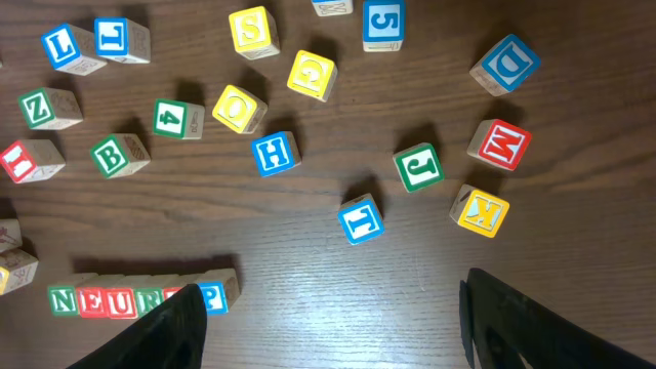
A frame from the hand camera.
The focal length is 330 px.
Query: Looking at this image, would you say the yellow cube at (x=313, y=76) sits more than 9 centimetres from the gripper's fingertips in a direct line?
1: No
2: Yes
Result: 2: Yes
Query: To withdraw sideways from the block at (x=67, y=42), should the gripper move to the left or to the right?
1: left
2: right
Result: 2: right
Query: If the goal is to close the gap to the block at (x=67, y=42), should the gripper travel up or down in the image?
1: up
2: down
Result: 1: up
